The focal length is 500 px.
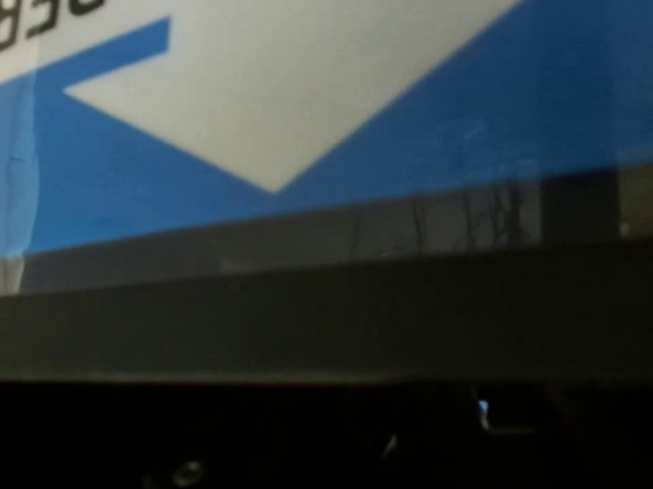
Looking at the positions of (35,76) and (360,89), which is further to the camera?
(35,76)

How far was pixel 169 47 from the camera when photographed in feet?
0.292

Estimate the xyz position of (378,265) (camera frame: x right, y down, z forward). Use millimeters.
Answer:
(7, 3, 62)

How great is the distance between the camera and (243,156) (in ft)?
0.251

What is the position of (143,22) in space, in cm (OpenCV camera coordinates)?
(-3.3, -4.1, 9.3)

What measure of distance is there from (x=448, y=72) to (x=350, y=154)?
1.6cm

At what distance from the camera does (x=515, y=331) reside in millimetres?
53

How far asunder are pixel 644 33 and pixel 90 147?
3.46 inches

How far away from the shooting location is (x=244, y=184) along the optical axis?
2.96 inches

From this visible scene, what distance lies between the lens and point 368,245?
0.210 ft

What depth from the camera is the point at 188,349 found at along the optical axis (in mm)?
75

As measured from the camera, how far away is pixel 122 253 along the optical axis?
0.277ft

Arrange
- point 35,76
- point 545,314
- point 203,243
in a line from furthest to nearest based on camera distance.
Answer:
point 35,76 > point 203,243 > point 545,314

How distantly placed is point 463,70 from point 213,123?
0.130ft

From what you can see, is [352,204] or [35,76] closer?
[352,204]

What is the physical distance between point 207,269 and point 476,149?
0.042m

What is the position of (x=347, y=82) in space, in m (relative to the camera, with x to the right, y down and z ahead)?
(0.003, -0.023, 0.070)

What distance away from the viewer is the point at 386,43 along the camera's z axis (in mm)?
69

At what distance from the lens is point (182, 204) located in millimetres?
80

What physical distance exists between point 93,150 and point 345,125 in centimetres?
5.1

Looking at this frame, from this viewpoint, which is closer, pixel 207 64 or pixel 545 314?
pixel 545 314

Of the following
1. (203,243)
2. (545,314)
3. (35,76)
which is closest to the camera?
(545,314)

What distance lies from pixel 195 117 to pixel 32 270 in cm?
4.3
